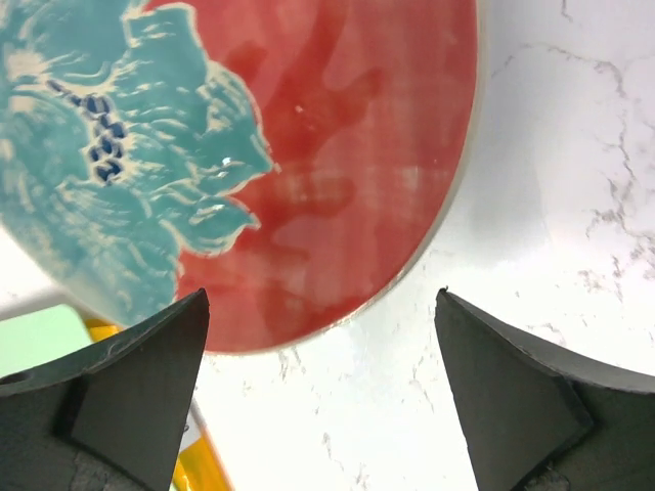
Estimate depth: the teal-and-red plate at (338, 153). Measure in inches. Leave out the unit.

5.5

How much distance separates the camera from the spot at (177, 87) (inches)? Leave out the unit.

6.0

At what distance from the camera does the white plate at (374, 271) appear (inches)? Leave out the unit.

White plate not visible.

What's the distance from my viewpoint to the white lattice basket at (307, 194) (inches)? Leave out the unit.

Not found.

